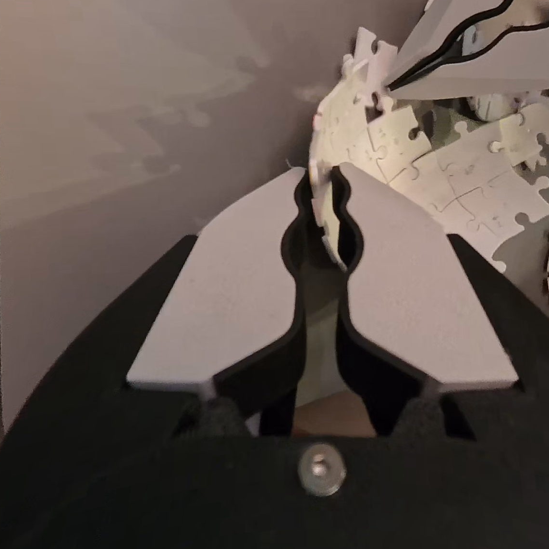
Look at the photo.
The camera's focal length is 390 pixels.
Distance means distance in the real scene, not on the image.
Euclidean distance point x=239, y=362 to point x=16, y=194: 8.2 centimeters
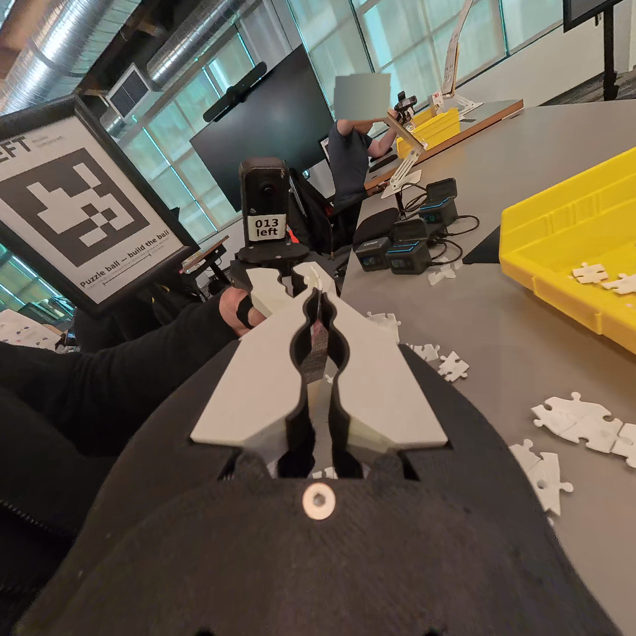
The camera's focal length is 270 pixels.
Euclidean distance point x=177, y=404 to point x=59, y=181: 61.8 centimeters
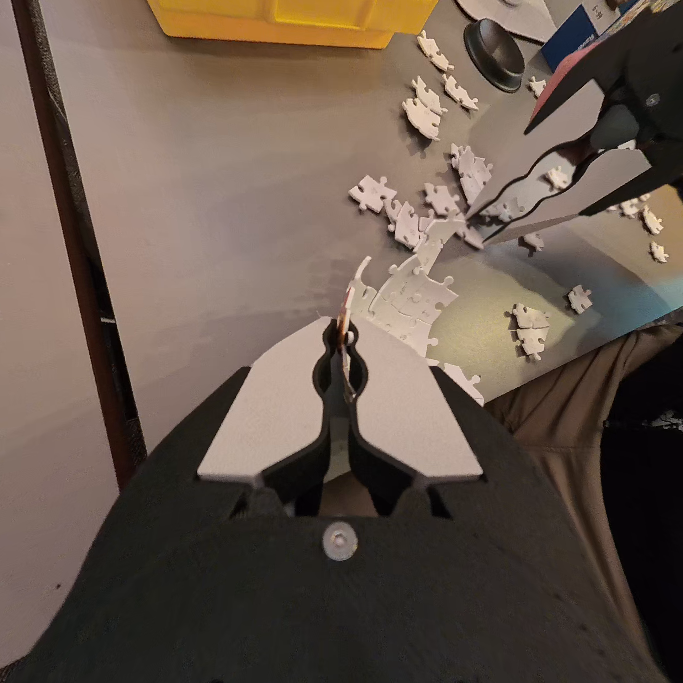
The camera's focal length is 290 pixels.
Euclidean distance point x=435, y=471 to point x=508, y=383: 20.3 centimeters
